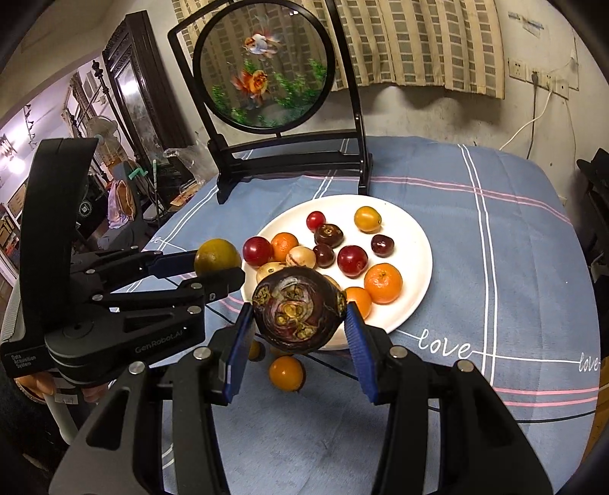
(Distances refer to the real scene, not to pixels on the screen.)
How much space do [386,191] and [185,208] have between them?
487 mm

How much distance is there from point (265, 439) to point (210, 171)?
1.282 meters

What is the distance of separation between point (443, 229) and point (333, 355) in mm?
239

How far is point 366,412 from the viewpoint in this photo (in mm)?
185

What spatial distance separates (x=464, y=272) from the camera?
9.81 inches

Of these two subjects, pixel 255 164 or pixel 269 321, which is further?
pixel 255 164

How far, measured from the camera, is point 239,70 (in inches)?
13.61

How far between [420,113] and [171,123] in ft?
4.811

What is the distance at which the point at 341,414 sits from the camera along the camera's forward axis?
0.192m

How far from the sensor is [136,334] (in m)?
0.074

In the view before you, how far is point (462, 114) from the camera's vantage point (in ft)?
2.259

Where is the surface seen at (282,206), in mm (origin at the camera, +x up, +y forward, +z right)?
(82, 448, -38)

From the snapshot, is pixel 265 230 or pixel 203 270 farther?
pixel 265 230

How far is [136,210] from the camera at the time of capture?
63.82 inches

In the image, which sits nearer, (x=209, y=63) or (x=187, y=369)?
(x=187, y=369)

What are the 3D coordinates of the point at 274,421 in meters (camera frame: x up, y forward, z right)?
(-0.188, 0.202, -0.029)

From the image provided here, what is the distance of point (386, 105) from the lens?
0.838m

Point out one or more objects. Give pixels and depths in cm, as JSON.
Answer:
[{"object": "white plate", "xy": [419, 248], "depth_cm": 27.7}, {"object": "dark purple mangosteen", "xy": [299, 308], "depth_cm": 10.5}, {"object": "round goldfish panel", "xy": [263, 65], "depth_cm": 33.0}]
